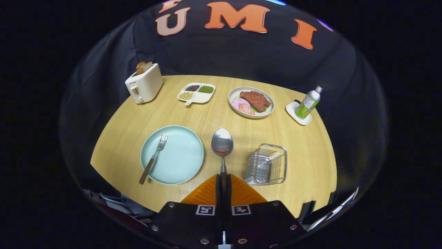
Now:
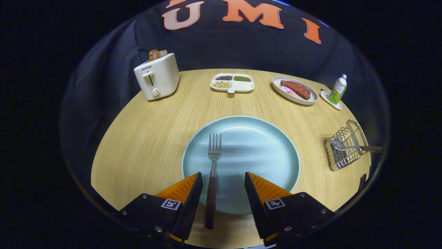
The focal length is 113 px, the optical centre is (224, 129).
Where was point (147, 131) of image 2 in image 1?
[132, 127]
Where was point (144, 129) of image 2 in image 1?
[130, 126]
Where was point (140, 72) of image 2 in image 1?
[128, 85]
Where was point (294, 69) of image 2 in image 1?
[274, 77]
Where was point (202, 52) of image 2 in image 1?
[188, 58]
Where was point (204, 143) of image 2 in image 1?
[157, 140]
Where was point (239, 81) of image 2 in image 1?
[200, 93]
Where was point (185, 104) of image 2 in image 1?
[157, 110]
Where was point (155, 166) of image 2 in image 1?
[132, 150]
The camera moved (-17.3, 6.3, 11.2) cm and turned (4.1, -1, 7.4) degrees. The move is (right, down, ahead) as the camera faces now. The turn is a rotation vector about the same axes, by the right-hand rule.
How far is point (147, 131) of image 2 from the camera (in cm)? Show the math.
In image 1: (132, 127)
Lens distortion: too large to triangulate
Depth ≈ 25.1 cm
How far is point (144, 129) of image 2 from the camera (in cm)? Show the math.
In image 1: (130, 126)
Lens distortion: too large to triangulate
Depth ≈ 25.6 cm
